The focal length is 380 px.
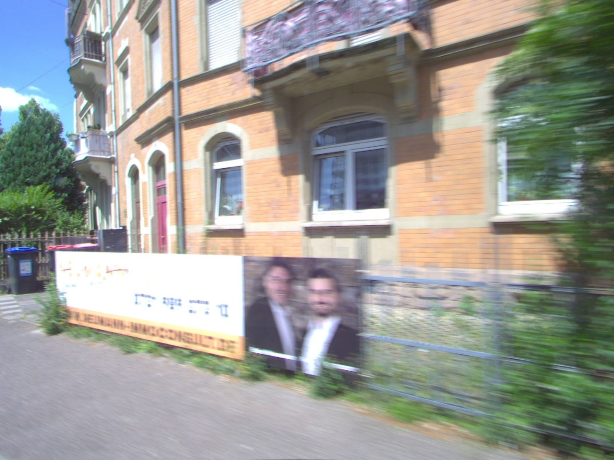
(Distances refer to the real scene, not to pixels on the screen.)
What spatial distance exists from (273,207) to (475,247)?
386 centimetres

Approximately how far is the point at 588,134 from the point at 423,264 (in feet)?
14.6

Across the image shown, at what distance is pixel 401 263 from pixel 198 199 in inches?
198

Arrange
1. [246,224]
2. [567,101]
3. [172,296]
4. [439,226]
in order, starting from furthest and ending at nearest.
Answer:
[246,224]
[439,226]
[172,296]
[567,101]

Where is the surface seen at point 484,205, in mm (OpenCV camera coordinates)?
(2675, -359, 5802)

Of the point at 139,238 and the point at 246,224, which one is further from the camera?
the point at 139,238

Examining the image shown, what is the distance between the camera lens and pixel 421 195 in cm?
626

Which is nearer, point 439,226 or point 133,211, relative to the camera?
point 439,226

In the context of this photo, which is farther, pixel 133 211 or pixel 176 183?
pixel 133 211

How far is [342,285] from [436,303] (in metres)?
3.35

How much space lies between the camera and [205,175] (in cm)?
883

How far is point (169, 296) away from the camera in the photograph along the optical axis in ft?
13.8

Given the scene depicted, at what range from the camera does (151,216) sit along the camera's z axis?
10.7m

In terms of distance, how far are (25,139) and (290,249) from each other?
13.7 metres

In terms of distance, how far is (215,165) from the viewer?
8.94 metres

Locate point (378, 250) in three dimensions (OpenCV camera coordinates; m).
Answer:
(1.26, 0.34, 6.69)

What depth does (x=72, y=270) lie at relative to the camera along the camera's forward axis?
5.28 metres

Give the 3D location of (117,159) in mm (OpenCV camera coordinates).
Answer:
(-6844, -2440, 13423)

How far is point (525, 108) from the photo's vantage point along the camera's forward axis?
7.65 ft

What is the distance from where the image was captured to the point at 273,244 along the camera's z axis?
7.82 m

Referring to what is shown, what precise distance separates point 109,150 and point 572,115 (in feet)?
48.1

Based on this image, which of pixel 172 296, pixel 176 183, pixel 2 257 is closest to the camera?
pixel 172 296

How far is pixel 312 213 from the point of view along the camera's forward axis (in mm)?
7555
